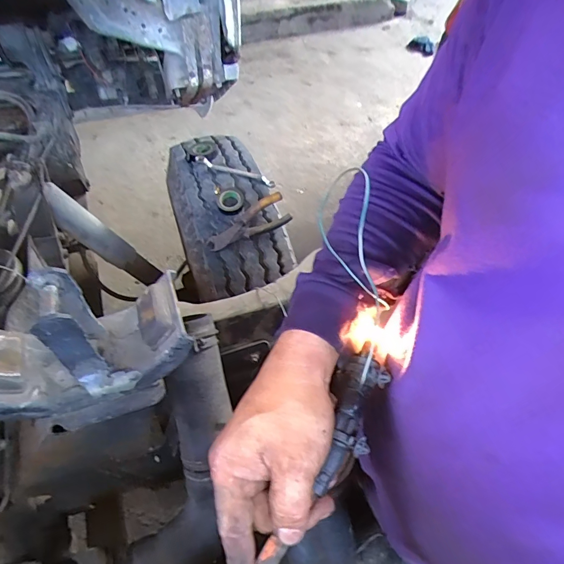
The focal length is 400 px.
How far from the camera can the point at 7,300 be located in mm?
611

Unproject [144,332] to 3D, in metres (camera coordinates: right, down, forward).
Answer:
(-0.140, 0.051, 0.407)

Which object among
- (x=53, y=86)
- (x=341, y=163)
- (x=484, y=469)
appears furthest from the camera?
(x=341, y=163)

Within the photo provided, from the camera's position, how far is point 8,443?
525mm

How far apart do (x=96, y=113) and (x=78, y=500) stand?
1119 mm

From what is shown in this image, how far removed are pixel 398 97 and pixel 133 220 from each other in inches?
66.85

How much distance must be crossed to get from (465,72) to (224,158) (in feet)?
1.943

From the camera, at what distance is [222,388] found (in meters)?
0.515

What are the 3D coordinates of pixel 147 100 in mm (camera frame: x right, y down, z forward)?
(-420, -567, 1246)

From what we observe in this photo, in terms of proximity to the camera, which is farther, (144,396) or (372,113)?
(372,113)

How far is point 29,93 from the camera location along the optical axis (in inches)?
39.80

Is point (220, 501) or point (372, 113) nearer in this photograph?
point (220, 501)

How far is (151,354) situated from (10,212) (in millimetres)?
514

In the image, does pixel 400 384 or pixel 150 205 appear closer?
pixel 400 384

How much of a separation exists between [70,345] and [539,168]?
38.7 cm

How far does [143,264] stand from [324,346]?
757 millimetres

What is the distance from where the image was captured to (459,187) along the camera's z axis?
25.0 centimetres

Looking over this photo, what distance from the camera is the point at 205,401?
50.6cm

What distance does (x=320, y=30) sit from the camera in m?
2.514

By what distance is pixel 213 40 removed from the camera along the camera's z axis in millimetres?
967

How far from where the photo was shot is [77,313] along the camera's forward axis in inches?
15.81

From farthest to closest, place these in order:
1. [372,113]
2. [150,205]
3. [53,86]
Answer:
1. [372,113]
2. [150,205]
3. [53,86]

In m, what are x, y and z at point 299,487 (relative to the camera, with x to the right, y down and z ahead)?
(0.011, 0.130, 0.252)
